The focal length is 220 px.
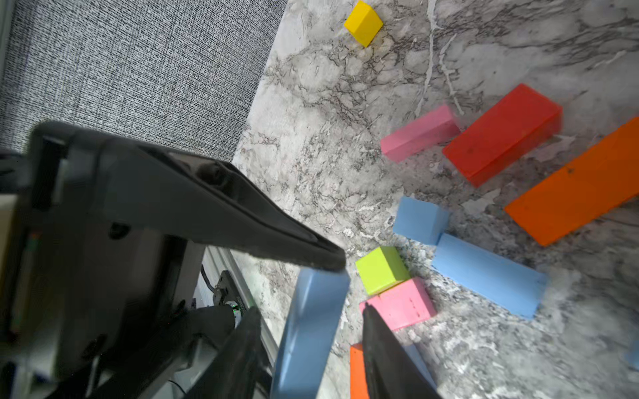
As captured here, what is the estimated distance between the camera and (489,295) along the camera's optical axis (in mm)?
151

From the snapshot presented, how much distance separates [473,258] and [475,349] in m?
0.062

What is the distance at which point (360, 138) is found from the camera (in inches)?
10.97

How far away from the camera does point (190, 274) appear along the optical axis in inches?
4.50

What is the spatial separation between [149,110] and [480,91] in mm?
585

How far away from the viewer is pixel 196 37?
496 millimetres

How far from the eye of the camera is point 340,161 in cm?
29.6

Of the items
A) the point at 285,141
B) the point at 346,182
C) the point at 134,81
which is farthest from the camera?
the point at 134,81

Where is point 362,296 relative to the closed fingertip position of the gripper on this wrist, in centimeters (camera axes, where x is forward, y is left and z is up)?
(14.1, -5.3, -5.1)

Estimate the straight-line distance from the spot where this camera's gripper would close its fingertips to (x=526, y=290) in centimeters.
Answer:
14.1

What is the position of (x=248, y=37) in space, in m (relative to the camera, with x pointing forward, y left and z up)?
(0.556, 0.156, 0.362)

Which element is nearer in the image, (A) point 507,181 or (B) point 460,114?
(A) point 507,181

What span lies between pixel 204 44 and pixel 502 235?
620 millimetres

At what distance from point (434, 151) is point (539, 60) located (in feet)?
0.295

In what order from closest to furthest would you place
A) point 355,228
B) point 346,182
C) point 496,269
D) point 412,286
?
point 496,269, point 412,286, point 355,228, point 346,182

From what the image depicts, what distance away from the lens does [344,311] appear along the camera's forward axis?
24.9cm

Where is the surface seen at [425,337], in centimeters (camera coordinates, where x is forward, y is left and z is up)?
(18.6, -9.6, -11.2)

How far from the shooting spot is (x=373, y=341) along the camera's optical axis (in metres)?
0.078

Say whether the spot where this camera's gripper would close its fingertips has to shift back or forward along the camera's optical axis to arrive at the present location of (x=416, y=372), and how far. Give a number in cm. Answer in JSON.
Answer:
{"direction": "back", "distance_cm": 3.3}

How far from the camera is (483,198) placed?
0.177m

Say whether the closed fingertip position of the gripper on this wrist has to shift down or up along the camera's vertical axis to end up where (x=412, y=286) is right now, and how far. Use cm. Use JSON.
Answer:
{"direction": "down", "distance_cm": 2.2}

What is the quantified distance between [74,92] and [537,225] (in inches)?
26.39

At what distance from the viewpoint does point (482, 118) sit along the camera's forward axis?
161 millimetres

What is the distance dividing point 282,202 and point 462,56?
0.287 metres

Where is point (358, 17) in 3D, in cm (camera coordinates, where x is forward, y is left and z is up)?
(27.9, -5.9, 20.5)

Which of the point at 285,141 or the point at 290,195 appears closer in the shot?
the point at 290,195

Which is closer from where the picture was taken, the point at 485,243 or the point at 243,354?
the point at 243,354
